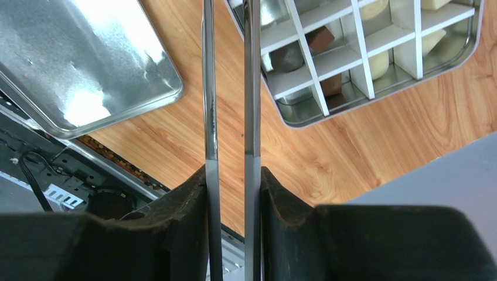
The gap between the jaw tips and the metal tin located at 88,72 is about 23 centimetres.
